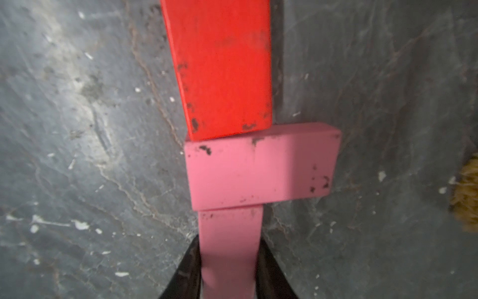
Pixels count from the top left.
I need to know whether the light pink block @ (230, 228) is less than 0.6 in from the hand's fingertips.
nope
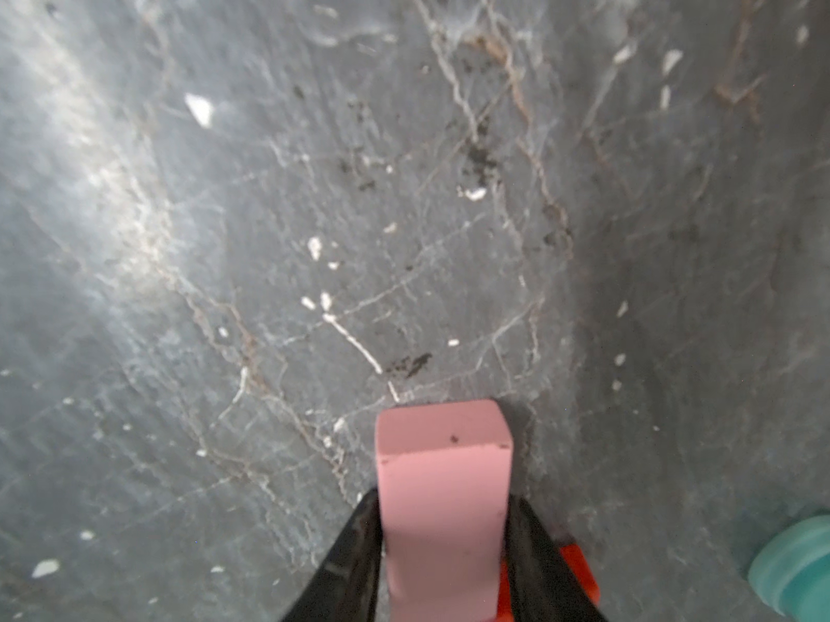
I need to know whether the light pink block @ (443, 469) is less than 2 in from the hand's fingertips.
yep
